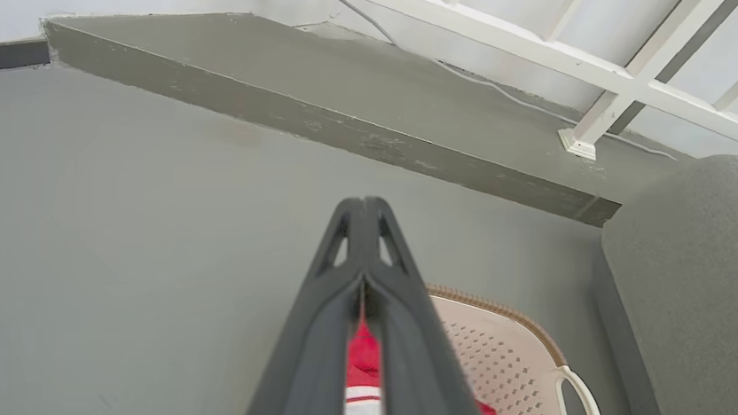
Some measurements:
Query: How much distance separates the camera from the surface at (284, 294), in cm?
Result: 56.7 cm.
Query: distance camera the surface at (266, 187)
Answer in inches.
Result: 26.5 in.
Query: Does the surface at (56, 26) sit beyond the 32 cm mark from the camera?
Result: Yes.
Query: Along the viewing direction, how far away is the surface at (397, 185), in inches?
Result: 30.7 in.
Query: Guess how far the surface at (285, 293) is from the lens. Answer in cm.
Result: 57.0 cm.
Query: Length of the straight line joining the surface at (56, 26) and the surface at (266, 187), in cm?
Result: 42.0 cm.
